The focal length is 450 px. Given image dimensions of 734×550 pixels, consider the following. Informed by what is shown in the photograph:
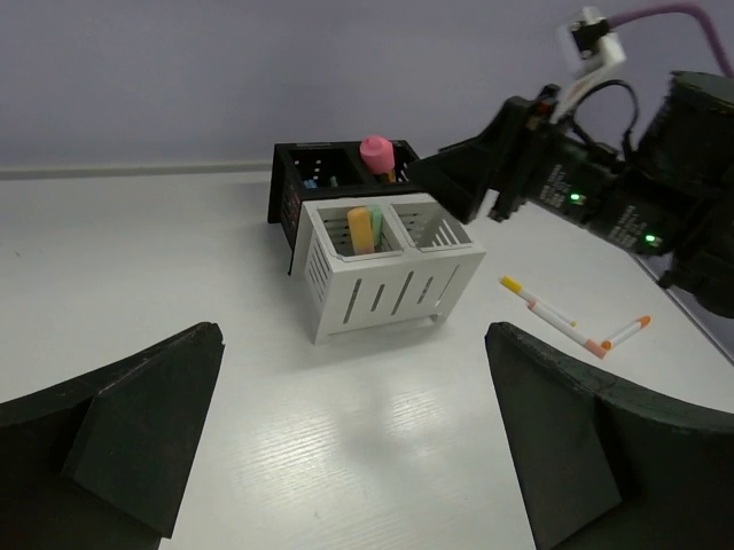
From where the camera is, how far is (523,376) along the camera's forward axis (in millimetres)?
117

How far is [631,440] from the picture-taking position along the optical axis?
6.9 cm

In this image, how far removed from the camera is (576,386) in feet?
0.289

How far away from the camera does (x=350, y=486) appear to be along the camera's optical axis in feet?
1.412

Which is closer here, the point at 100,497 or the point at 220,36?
the point at 100,497

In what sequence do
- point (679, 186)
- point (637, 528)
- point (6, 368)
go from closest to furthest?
point (637, 528)
point (679, 186)
point (6, 368)

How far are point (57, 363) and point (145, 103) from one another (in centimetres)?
37.2

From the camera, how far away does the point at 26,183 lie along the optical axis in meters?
0.583

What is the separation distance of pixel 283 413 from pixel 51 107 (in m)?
0.501

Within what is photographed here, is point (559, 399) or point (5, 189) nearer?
point (559, 399)

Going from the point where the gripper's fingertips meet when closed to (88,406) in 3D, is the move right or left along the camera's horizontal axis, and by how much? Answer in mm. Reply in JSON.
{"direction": "left", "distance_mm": 46}

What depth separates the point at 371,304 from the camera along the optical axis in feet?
1.645

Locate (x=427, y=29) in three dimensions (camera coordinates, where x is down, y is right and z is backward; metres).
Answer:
(-0.386, 0.087, -0.680)

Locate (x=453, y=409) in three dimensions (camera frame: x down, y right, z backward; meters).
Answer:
(0.147, 0.095, -0.513)

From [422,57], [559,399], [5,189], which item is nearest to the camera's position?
[559,399]

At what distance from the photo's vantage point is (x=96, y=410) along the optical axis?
84 millimetres

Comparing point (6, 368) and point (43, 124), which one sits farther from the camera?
point (43, 124)

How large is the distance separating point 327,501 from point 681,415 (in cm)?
40.4

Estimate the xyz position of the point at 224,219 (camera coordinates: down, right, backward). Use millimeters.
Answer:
(-87, -204, -625)

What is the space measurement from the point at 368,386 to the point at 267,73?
0.466m

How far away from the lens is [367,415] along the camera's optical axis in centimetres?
48.3

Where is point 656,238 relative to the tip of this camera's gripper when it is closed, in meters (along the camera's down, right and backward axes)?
(-0.045, 0.201, -0.154)

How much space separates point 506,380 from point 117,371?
0.101 m

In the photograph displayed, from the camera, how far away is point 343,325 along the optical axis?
1.697ft

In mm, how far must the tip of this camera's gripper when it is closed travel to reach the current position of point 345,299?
328

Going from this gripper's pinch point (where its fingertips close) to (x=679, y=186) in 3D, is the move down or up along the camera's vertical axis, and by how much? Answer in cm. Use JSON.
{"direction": "up", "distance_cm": 7.6}

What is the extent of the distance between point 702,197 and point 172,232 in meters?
0.562
